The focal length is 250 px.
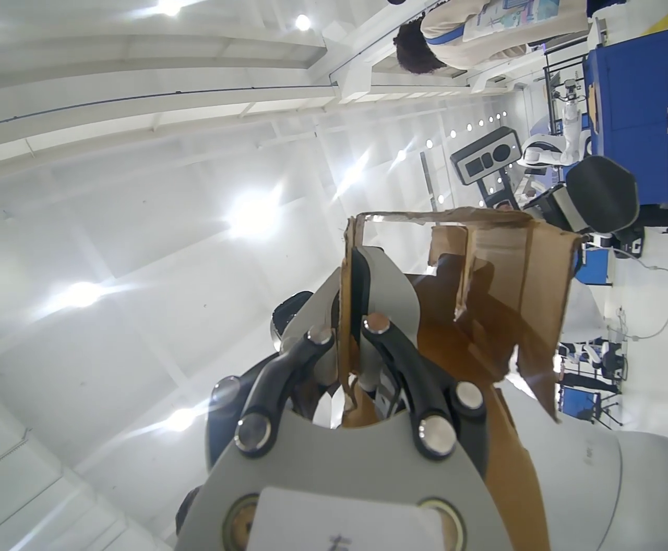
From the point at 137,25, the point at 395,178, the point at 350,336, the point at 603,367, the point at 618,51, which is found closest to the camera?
the point at 350,336

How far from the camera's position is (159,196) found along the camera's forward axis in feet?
11.311

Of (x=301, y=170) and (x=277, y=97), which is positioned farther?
(x=301, y=170)

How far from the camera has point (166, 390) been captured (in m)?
3.455

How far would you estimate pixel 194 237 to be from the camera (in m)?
3.695

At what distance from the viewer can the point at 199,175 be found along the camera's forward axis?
372.0 centimetres

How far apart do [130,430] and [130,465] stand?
0.481m

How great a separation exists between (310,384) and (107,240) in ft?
14.541

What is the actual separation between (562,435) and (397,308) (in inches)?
18.64

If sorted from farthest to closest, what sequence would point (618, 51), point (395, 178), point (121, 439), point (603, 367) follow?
point (395, 178) > point (603, 367) > point (121, 439) > point (618, 51)

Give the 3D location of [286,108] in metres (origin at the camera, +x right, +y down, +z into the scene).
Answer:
(-1.088, -2.666, 4.345)

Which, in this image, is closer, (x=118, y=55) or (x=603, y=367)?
(x=118, y=55)

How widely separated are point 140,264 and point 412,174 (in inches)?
224.74

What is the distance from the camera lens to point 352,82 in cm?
430.5

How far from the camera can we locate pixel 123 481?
3008mm

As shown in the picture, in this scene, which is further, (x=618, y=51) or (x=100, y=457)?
(x=100, y=457)

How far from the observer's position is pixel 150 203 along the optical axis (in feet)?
11.081

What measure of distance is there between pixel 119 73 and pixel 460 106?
748.5 cm

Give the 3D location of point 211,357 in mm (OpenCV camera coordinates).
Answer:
(-2145, 1539, 3752)

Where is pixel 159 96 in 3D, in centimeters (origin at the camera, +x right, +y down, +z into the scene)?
(-241.7, -206.4, 295.3)

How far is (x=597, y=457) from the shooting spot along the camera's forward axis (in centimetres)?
31.5

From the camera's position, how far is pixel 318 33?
4.092 m
